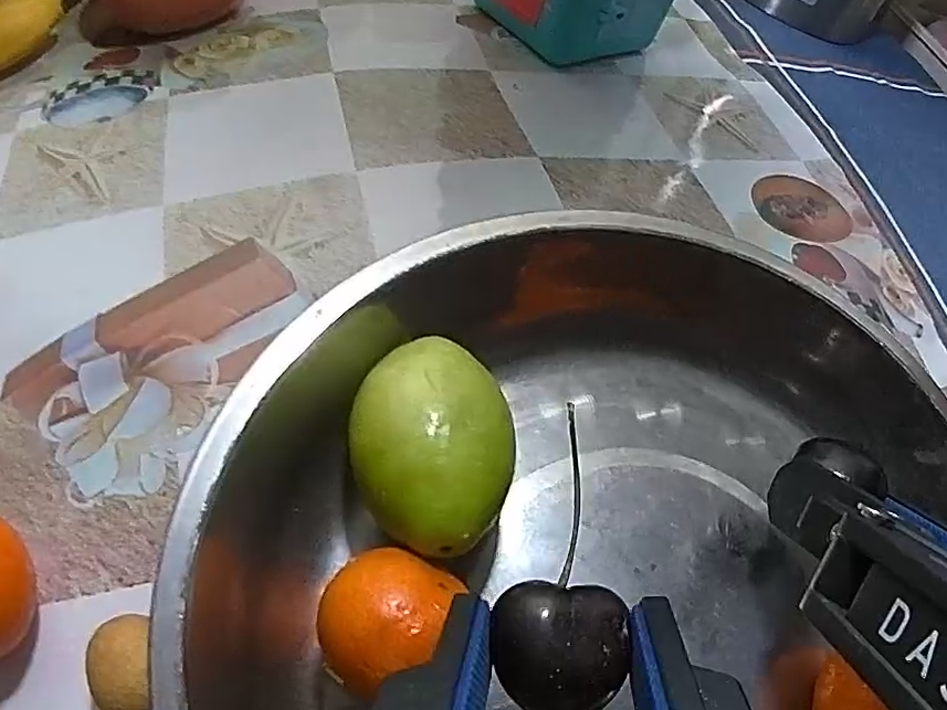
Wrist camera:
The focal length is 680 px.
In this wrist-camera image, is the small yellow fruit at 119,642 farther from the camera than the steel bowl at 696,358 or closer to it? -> Closer.
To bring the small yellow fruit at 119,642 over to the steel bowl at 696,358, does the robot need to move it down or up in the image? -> Up.
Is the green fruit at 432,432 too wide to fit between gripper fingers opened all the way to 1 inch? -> Yes.
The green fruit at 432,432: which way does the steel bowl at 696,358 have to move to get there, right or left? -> Left.
